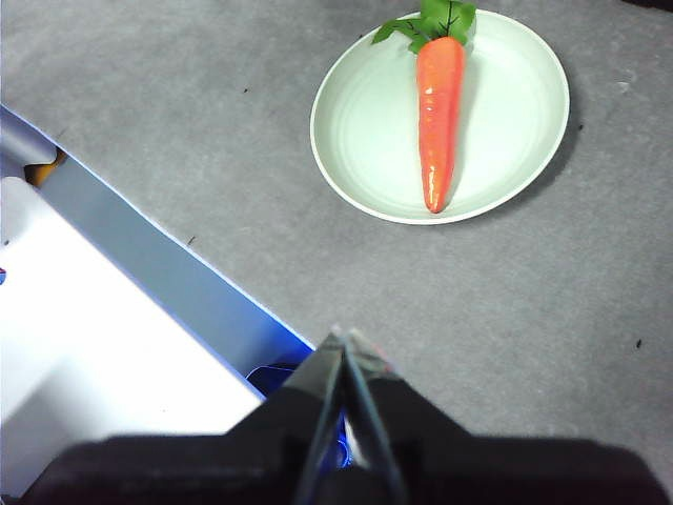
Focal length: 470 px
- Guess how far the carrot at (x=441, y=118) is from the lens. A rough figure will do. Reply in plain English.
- The depth is 360 millimetres.
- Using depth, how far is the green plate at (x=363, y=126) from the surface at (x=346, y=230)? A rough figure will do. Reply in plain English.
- I'd say 98 millimetres.
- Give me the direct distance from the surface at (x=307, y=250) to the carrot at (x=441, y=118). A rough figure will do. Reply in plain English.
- They're about 146 millimetres apart.
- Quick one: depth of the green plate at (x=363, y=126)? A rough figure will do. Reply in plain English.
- 413 millimetres from the camera.
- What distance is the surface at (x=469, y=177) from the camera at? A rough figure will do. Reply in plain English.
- It's roughly 369 millimetres from the lens.
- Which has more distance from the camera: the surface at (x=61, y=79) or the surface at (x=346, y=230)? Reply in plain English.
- The surface at (x=61, y=79) is further away.
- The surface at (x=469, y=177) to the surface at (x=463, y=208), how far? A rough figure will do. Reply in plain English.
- It's about 33 millimetres.
